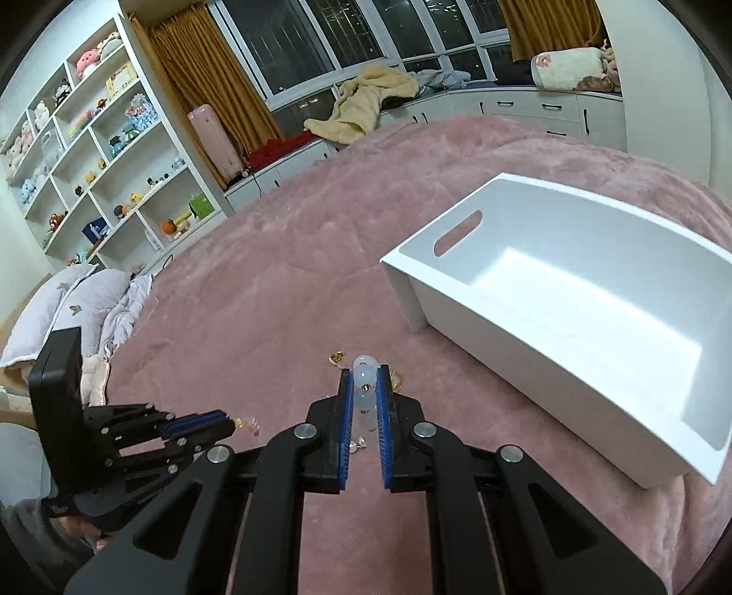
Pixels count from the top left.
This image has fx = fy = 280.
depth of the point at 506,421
18.8 cm
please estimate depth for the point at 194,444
15.6 cm
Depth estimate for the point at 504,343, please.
16.1 cm
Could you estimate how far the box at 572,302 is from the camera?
23.1 cm
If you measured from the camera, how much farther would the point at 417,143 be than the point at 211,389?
24.2 cm
